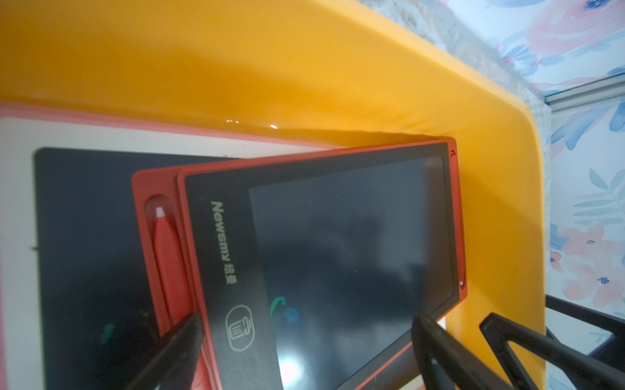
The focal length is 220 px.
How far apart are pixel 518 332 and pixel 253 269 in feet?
0.532

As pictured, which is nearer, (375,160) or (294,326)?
(294,326)

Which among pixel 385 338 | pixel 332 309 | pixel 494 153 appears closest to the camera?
pixel 332 309

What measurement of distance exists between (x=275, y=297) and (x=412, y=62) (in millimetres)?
119

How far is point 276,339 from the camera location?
107 mm

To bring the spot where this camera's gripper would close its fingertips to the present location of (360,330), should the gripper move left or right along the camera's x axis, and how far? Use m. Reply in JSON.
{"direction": "right", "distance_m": 0.033}

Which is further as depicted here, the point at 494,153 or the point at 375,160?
the point at 494,153

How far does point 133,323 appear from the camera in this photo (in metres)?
0.089

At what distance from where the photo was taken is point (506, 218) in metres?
0.185

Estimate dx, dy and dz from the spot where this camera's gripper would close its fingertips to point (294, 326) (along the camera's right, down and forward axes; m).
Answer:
(-0.007, 0.011, 0.018)

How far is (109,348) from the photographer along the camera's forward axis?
8.6 cm

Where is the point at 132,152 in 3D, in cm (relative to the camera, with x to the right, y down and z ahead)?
(-7.5, -1.9, 9.3)

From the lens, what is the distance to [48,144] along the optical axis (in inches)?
3.19

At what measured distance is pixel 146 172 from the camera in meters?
0.088

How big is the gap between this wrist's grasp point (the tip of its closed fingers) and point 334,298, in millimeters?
35

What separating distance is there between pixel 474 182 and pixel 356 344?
16.9 centimetres

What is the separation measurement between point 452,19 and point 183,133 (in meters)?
0.330

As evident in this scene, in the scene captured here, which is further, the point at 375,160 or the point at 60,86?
the point at 375,160

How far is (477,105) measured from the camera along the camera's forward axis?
0.142 meters

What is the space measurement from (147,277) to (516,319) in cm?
26.8

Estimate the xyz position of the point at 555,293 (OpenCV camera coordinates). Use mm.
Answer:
(533, 190, 469)

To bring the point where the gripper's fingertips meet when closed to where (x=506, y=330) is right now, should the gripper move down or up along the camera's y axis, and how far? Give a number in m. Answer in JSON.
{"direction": "down", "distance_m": 0.026}

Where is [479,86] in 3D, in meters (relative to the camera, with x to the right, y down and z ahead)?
(0.096, -0.059, 0.122)

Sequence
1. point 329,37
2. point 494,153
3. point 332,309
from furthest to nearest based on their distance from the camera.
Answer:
1. point 494,153
2. point 332,309
3. point 329,37

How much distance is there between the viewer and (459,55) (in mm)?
251

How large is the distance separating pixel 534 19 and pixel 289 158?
40.2 cm

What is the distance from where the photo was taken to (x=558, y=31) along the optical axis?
301 millimetres
